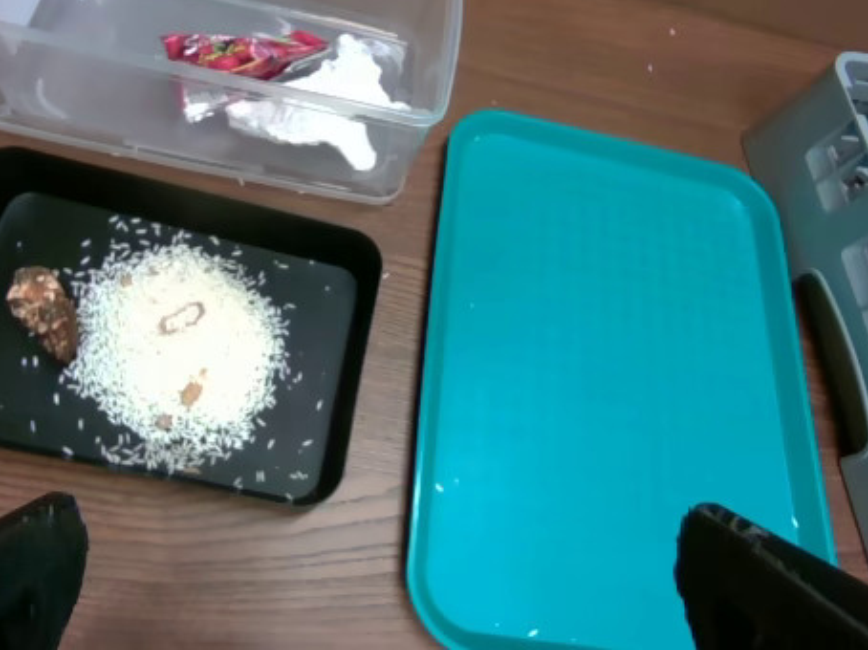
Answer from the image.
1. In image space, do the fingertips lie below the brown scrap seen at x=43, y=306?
yes
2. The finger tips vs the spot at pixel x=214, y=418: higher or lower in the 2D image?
lower
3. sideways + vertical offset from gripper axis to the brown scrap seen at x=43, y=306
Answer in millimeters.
left: 208 mm / down: 93 mm
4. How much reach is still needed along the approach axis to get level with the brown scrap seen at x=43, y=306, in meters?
approximately 0.267 m
